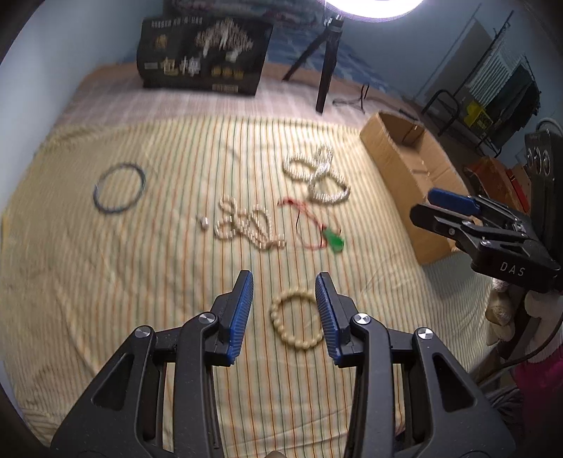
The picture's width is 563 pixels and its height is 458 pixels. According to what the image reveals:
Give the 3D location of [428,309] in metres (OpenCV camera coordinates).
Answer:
(0.202, 0.120, 0.234)

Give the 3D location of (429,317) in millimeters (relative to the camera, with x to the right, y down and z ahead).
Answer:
(203, 131, 229)

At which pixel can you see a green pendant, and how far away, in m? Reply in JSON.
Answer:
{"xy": [336, 241], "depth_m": 0.241}

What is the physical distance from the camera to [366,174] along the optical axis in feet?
1.024

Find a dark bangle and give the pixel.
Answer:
(120,189)

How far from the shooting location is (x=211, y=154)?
0.830 ft

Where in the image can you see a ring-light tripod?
(327, 70)

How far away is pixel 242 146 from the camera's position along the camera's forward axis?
0.272 m

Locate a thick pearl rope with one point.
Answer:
[318,176]

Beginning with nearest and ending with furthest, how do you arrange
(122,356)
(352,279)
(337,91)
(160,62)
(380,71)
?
(122,356)
(352,279)
(160,62)
(337,91)
(380,71)

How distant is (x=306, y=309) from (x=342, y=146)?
10.16 inches

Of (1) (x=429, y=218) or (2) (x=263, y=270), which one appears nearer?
(1) (x=429, y=218)

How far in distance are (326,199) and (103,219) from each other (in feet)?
0.861

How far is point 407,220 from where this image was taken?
277 mm

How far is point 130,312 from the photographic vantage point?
5.94 inches

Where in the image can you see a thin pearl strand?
[246, 229]

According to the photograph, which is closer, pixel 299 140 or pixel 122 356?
pixel 122 356

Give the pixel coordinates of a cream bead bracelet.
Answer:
(297,322)

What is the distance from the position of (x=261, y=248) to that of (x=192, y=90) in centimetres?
31.0

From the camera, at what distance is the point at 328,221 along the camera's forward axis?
253 millimetres

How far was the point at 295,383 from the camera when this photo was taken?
163 mm

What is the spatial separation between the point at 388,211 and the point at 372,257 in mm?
84

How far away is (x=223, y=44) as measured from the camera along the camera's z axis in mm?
253
